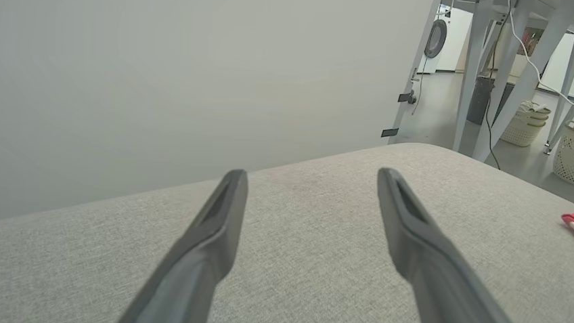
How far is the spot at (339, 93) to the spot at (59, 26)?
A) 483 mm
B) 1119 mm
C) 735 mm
A

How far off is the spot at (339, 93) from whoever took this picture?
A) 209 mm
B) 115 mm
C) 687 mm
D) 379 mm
C

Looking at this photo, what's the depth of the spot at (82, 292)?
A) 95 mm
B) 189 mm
B

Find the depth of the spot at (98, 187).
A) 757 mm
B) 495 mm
B

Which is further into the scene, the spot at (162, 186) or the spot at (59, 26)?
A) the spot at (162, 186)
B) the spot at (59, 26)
A

